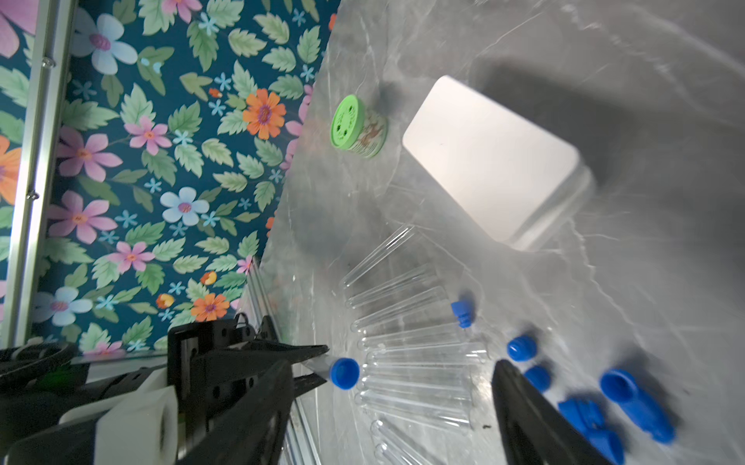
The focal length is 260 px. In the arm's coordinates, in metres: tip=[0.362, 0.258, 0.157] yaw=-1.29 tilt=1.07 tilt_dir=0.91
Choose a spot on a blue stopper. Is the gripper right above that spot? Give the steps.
Blue stopper: at (345, 369)
Where the gripper would land: (524, 351)
Error right in the picture ≈ -0.072 m
Error up in the picture ≈ -0.009 m
Picture right, in the arm's axes = (cos(yaw), sin(yaw)) = (cos(-1.29), sin(-1.29)) = (0.277, -0.961)
Picture up, in the arm's axes = (-sin(yaw), cos(yaw)) = (0.961, 0.277)
Move = error right * picture right + error up * picture up = -0.072 * (0.277, -0.961) + (-0.009) * (0.961, 0.277) = (-0.029, 0.067) m
New position = tip + move = (0.362, 0.258) + (-0.029, 0.067) = (0.333, 0.325) m
Distance to move = sqrt((-0.029)^2 + 0.067^2) = 0.073 m
Lined up (within 0.02 m)? 0.073 >= 0.02, so no
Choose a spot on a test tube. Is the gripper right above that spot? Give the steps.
Test tube: at (464, 352)
Where the gripper would land: (524, 351)
Error right in the picture ≈ -0.056 m
Error up in the picture ≈ -0.007 m
Picture right, in the arm's axes = (cos(yaw), sin(yaw)) = (cos(-1.29), sin(-1.29)) = (0.277, -0.961)
Picture up, in the arm's axes = (-sin(yaw), cos(yaw)) = (0.961, 0.277)
Move = error right * picture right + error up * picture up = -0.056 * (0.277, -0.961) + (-0.007) * (0.961, 0.277) = (-0.022, 0.052) m
New position = tip + move = (0.362, 0.258) + (-0.022, 0.052) = (0.340, 0.310) m
Distance to move = sqrt((-0.022)^2 + 0.052^2) = 0.056 m
Lined up (within 0.02 m)? 0.056 >= 0.02, so no
